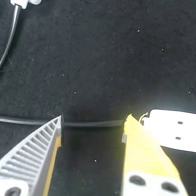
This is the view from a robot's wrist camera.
Need depth of the outlet socket at (182, 130) from the camera. Use a full sentence. Along the camera's viewing axis, the outlet socket at (182, 130) is 15.0 centimeters out.
Depth reading at the point at (139, 49)? Use a full sentence. The picture puts the point at (139, 49) at a depth of 16.9 centimeters.
distance from camera to the point at (134, 175)? Use a full sentence. The estimated depth of the point at (134, 175) from the camera is 8.0 centimeters.
So is the point at (105, 189) further from the camera than 8 centimeters, would you say? Yes
The point at (104, 139) is how far from the camera? Use a full sentence. In camera coordinates, the point at (104, 139) has a depth of 15.5 centimeters.
in the picture how much farther away the point at (123, 26) is than the point at (39, 175)
Use a full sentence. The distance from the camera to the point at (123, 26) exceeds that to the point at (39, 175) by 8.7 centimeters.
Under 20 centimeters from the camera, the point at (22, 77)? Yes
What's the 3D distance the outlet socket at (182, 130) to the point at (104, 139)? Use a full sentence. Taking depth into account, the outlet socket at (182, 130) and the point at (104, 139) are 6.0 centimeters apart.
